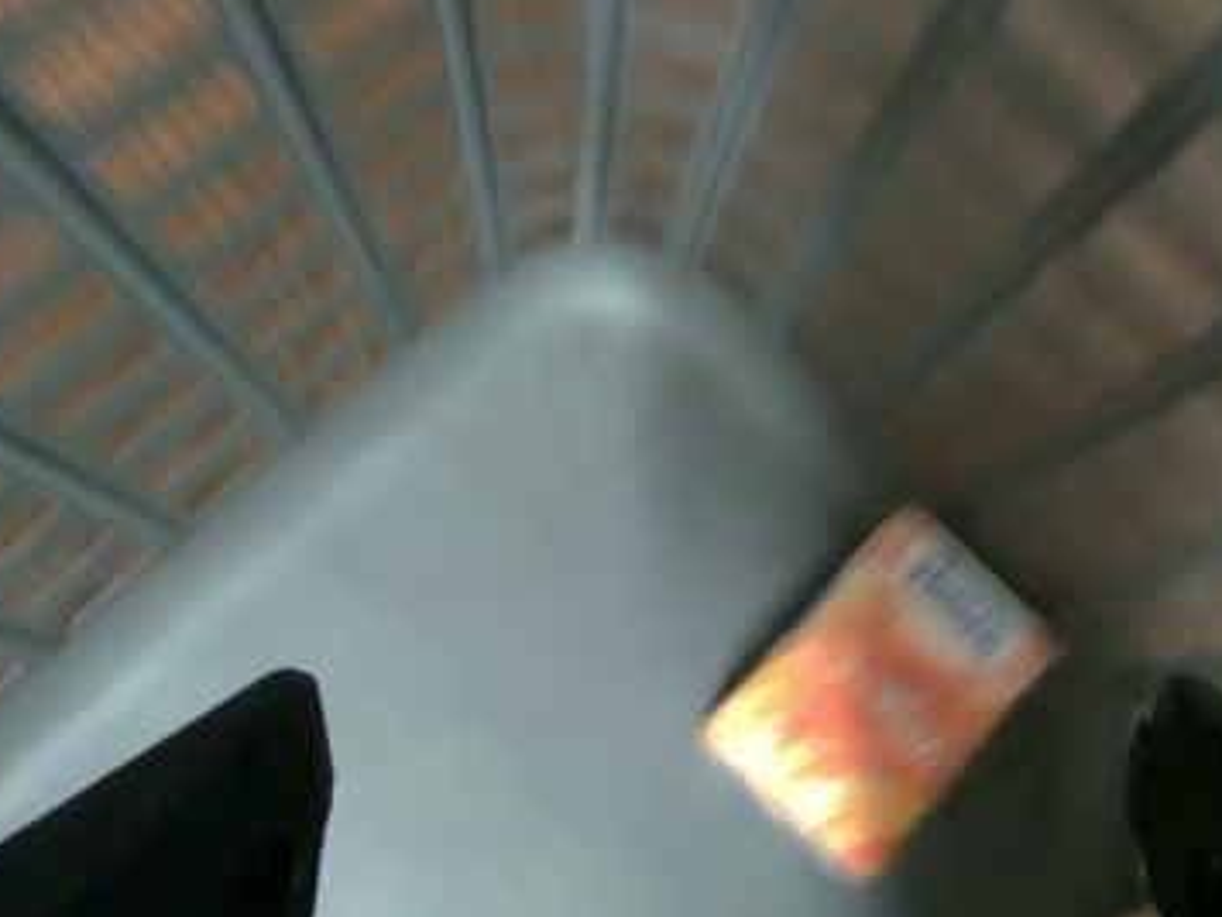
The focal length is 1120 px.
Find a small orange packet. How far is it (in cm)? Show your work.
Position in the image: (849, 729)
Edges: (776, 814), (993, 575)
Size in the image = √((993 − 776)² + (814 − 575)²) = 323 px
Physical size ≈ 7.8 cm
Distance = focal length × physical size ÷ size in the image = 1120 × 7.8 ÷ 323 = 27.0 cm
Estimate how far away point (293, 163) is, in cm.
19.6
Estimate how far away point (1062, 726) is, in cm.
29.5
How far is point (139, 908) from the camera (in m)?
0.07
